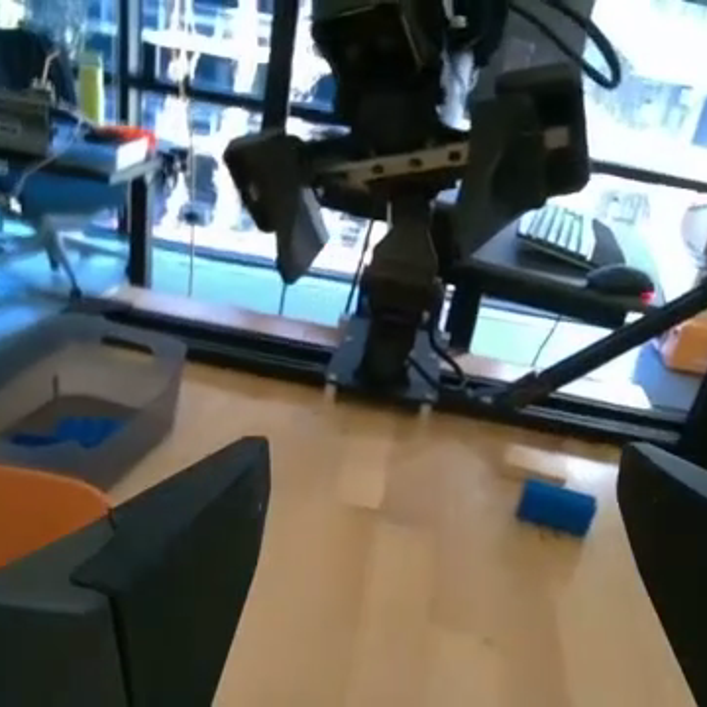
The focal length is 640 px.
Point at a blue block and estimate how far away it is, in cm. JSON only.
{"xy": [554, 507], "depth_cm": 56.0}
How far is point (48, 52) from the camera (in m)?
2.589
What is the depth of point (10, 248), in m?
2.963
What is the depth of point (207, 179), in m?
3.374
